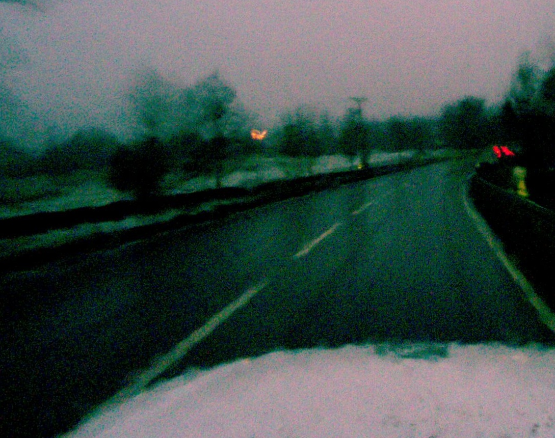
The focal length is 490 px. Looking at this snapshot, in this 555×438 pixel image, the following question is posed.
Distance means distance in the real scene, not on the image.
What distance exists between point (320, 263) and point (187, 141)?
1685 centimetres

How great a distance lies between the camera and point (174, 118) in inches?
880

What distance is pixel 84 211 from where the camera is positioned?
10.0m

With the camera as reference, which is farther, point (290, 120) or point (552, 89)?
point (290, 120)

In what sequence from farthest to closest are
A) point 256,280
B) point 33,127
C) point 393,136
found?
point 393,136
point 33,127
point 256,280

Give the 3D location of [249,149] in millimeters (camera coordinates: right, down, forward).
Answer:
(-2767, -7768, 57754)

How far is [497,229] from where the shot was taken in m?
10.1

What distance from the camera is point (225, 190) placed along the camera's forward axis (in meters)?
16.0

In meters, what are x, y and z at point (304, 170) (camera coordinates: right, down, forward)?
(2.06, -3.46, 36.54)

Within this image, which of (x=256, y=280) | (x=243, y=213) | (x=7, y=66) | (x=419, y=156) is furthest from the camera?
(x=419, y=156)

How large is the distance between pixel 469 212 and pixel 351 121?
3736 centimetres

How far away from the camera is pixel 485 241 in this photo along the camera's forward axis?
8809mm

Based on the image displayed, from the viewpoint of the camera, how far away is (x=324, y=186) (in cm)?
2748

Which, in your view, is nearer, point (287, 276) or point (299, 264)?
point (287, 276)

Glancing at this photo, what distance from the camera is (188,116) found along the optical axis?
2313 centimetres

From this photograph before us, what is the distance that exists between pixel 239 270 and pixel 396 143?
57774 mm

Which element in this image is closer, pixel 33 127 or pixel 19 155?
pixel 19 155

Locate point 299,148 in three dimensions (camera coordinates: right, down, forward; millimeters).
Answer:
(1750, -5080, 37007)

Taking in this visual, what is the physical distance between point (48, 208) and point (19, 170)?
707 millimetres

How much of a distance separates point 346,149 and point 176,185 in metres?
28.7

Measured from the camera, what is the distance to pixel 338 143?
163 feet

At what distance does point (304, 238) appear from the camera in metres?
9.15

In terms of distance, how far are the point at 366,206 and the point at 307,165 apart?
21.2 metres
